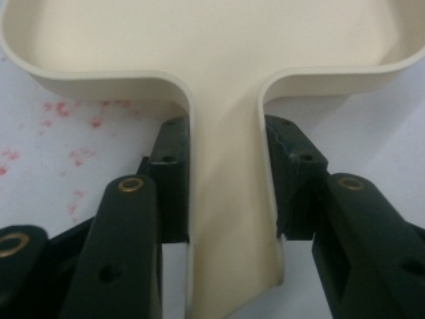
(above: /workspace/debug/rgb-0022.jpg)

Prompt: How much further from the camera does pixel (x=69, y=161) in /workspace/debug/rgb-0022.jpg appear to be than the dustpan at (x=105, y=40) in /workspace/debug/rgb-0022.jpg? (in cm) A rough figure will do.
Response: ~2 centimetres

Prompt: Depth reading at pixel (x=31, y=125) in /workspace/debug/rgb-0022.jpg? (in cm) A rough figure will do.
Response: ~15 centimetres

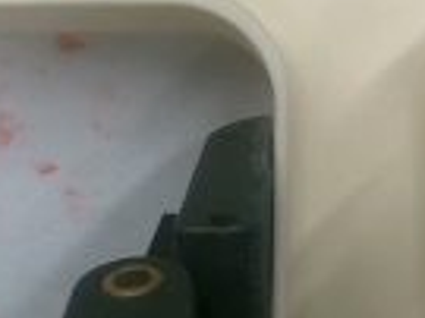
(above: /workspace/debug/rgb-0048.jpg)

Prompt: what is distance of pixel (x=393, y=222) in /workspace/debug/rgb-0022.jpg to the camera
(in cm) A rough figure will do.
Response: ~5 centimetres

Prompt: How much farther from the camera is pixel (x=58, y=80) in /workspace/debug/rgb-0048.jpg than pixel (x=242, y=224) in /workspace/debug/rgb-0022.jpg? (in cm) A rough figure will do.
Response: 3 centimetres

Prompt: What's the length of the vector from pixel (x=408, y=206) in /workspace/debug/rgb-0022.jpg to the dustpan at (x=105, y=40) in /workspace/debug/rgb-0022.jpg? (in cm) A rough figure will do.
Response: ~16 centimetres

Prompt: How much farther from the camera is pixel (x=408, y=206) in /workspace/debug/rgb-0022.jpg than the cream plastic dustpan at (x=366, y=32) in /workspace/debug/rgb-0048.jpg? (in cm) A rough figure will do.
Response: 4 centimetres

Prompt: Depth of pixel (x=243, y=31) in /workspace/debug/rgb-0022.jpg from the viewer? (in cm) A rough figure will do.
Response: ~12 centimetres

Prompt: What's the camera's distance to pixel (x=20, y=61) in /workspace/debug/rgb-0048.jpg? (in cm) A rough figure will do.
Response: ~12 centimetres

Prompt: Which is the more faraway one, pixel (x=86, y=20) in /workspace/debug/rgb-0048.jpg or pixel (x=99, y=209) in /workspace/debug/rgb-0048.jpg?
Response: Pixel (x=99, y=209) in /workspace/debug/rgb-0048.jpg

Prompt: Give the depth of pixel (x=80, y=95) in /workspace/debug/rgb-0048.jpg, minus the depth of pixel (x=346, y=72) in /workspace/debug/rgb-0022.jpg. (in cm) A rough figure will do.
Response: 3 centimetres

